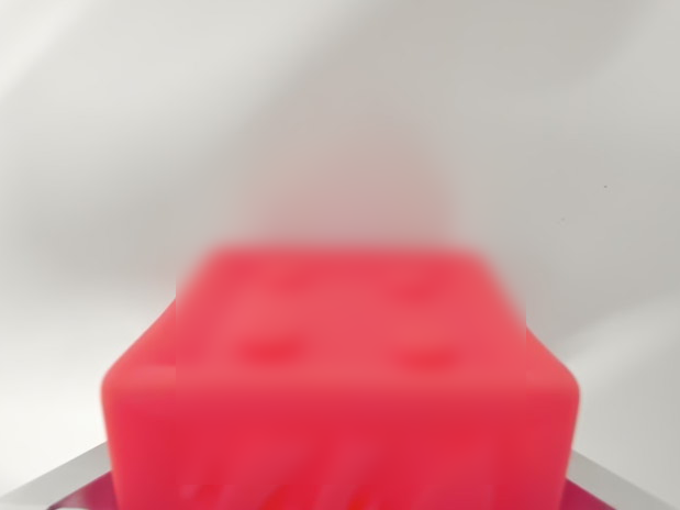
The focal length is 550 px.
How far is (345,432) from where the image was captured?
2.61 inches

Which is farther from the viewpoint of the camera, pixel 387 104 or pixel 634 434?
pixel 634 434

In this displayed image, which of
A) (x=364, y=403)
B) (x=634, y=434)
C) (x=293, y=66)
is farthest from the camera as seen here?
(x=634, y=434)

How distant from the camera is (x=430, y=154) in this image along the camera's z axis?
11.0 centimetres

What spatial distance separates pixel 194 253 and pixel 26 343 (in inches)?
1.72

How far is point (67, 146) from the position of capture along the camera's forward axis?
0.111m

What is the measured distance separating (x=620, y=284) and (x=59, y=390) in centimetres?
12.5

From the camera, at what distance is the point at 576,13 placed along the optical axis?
0.102 meters

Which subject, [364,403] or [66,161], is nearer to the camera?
[364,403]

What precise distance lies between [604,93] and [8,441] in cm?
15.0

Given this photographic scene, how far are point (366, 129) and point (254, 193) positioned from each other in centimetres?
2.6

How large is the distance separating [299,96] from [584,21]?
5.5 centimetres

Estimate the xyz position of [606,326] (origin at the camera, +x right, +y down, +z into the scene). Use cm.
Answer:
(5.8, 1.6, 12.1)

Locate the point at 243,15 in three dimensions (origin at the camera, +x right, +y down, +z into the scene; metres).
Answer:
(-0.018, -0.044, 0.103)

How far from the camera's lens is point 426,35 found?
10.4 centimetres

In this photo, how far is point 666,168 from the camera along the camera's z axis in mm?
110

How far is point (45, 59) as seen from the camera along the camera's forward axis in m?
0.106

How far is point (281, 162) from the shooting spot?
0.111 meters

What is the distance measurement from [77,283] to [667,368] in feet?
0.427

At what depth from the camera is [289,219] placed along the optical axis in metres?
0.115

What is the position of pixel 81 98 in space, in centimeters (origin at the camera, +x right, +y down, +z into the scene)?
(-4.9, -3.0, 10.8)

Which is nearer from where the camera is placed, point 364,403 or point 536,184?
point 364,403

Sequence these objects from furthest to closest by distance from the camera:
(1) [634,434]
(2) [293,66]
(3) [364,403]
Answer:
1. (1) [634,434]
2. (2) [293,66]
3. (3) [364,403]
